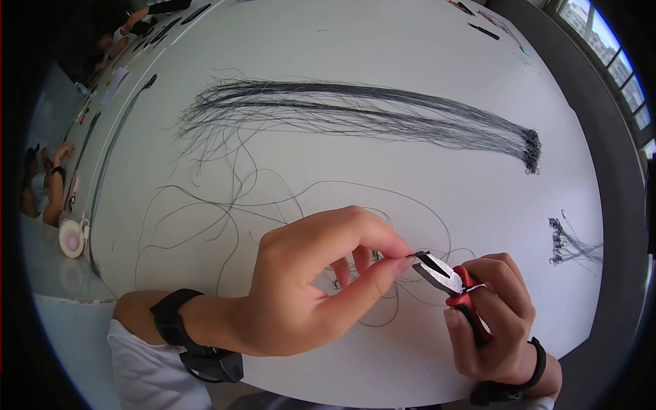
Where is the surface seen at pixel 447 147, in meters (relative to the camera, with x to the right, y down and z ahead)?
(0.117, -0.067, 0.205)

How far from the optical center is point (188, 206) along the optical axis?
0.620 ft

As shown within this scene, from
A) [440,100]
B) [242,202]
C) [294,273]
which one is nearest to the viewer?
[294,273]

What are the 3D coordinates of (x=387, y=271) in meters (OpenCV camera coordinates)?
(0.023, 0.034, 0.104)

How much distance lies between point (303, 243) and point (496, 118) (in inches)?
11.91

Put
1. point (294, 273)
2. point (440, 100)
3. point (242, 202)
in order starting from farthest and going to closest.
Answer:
point (440, 100), point (242, 202), point (294, 273)

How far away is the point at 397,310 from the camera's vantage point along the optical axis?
170mm

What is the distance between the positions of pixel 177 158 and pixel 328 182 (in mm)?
205

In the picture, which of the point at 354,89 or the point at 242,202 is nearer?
the point at 242,202

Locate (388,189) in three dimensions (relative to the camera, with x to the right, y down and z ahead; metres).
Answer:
(0.043, -0.017, 0.195)

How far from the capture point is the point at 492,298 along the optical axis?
10.0cm

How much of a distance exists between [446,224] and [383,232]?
0.399 feet

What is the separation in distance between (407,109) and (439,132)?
1.82 inches

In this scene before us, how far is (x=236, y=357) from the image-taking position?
13.9cm

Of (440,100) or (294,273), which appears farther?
(440,100)

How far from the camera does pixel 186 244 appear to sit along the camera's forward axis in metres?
0.178

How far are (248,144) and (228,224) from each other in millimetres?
89

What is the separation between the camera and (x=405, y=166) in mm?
199

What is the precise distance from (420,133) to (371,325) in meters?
0.201

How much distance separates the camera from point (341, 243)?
0.090 m

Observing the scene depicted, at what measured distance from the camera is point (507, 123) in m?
0.217

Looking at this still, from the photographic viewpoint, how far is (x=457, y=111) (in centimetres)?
21.8
